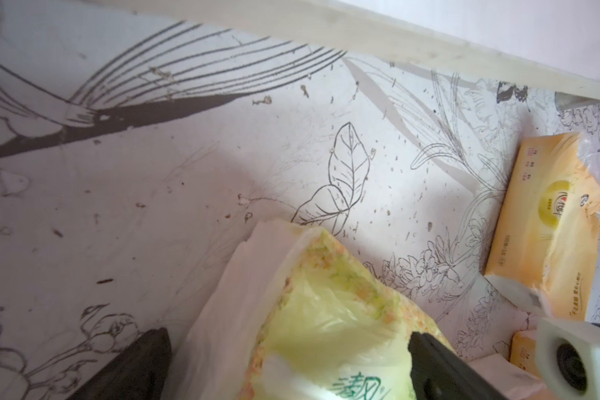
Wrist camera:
To reach the pale yellow tissue pack located at 542,261, the hand has to go right.
Counting only the direction the gripper points, the pale yellow tissue pack located at 542,261 is ahead of the jaw tips by 8 cm.
